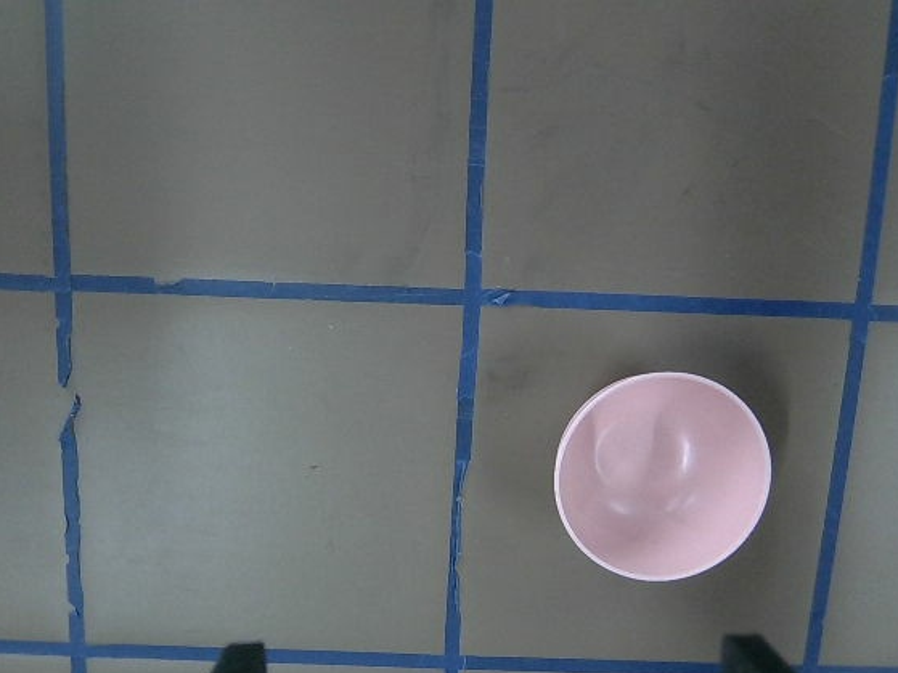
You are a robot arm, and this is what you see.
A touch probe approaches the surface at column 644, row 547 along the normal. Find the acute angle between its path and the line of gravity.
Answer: 70°.
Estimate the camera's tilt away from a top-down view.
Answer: 7°.
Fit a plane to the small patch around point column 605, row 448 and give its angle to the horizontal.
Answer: 4°.
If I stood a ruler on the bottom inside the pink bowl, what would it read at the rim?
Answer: 5.1 cm.
